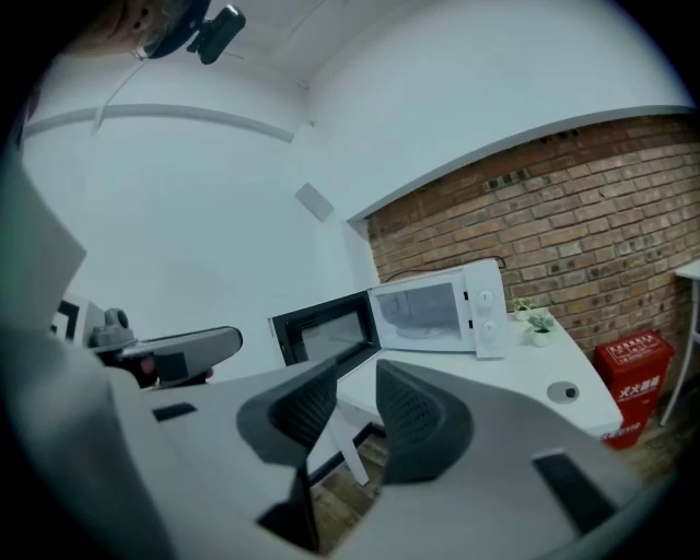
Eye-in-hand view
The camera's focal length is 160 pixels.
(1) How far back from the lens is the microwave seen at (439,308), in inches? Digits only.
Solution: 27.7
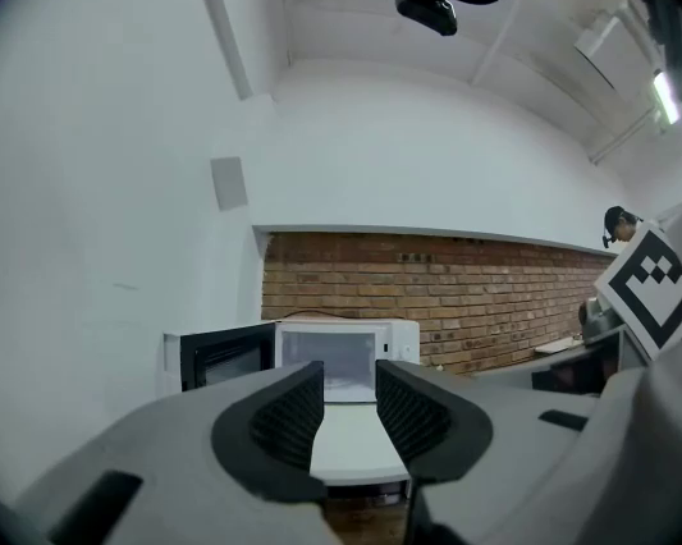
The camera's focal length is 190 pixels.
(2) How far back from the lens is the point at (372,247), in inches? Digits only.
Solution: 38.8
